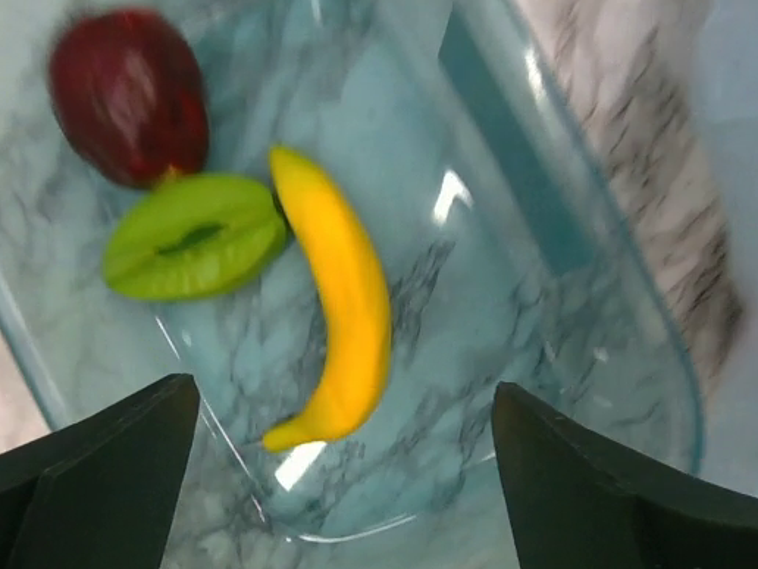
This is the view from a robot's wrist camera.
Someone wants to drag the banana to the dark red fruit at (125, 75). Do they drag it right or left in the picture?
Left
Hey, in this wrist-cam shot, is the banana down or up from the dark red fruit at (125, 75)?
Down
width of the dark red fruit at (125, 75) less than 3 centimetres? True or false?
False
